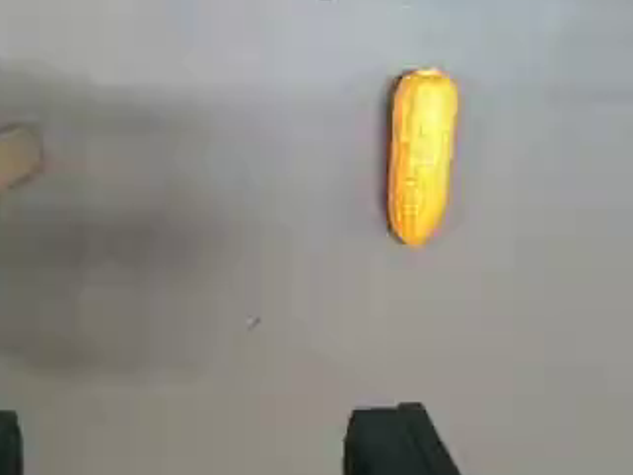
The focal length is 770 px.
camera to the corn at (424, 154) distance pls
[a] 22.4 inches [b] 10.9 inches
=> [a] 22.4 inches
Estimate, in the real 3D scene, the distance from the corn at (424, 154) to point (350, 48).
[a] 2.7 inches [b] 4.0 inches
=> [b] 4.0 inches
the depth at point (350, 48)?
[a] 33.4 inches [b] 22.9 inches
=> [b] 22.9 inches
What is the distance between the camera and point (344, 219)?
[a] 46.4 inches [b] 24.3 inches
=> [b] 24.3 inches
